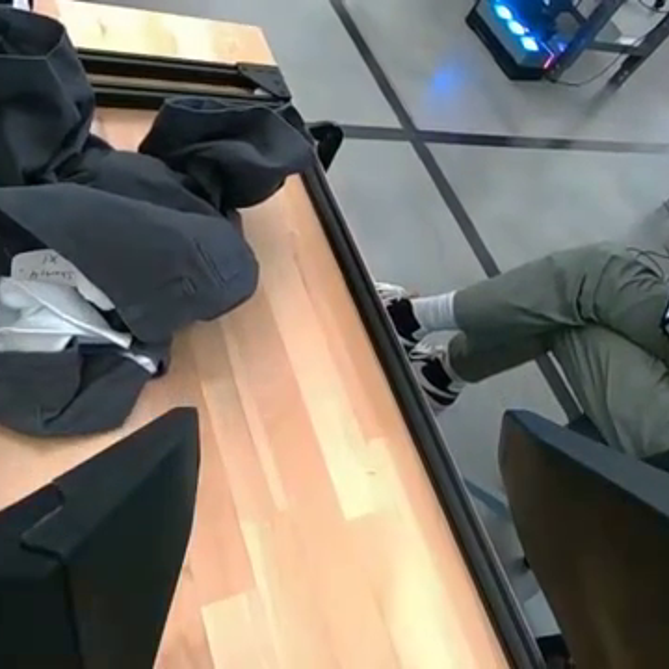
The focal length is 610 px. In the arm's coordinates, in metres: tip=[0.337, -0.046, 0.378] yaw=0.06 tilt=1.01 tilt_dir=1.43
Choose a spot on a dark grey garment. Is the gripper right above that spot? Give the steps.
Dark grey garment: at (30, 188)
Where the gripper would land: below the picture
Error right in the picture ≈ -0.130 m
Error up in the picture ≈ 0.277 m
Picture right, in the arm's axes = (cos(yaw), sin(yaw)) = (cos(0.06), sin(0.06)) = (0.998, 0.060)
Picture up, in the arm's axes = (-sin(yaw), cos(yaw)) = (-0.060, 0.998)
Move = error right × picture right + error up × picture up = -0.130 × (0.998, 0.060) + 0.277 × (-0.060, 0.998) = (-0.146, 0.269) m
Goal = tip + move = (0.337, -0.046) + (-0.146, 0.269) = (0.191, 0.223) m
Length of the move = √((-0.146)² + 0.269²) = 0.306 m
Lined up (within 0.02 m)? 0.306 ≥ 0.02, so no
